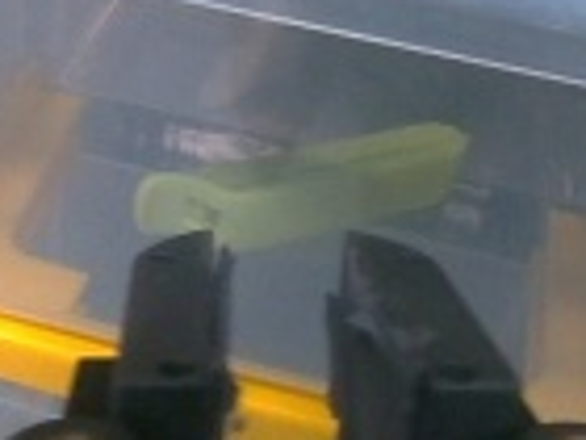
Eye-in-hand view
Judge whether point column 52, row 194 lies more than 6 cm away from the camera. Yes
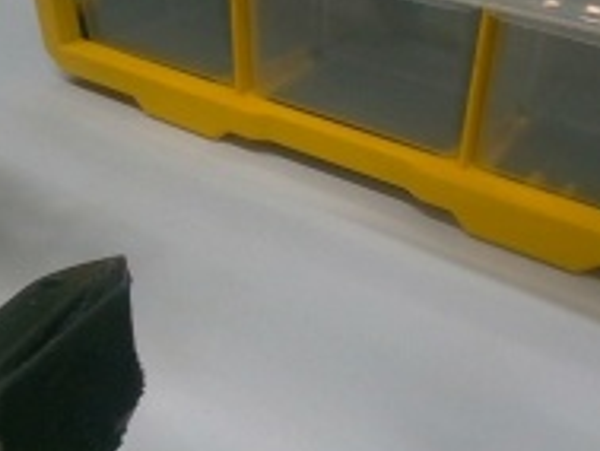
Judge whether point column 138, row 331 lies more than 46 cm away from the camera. No
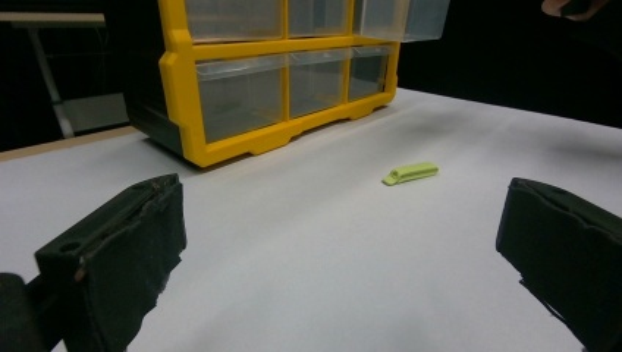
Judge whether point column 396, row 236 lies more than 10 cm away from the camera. Yes
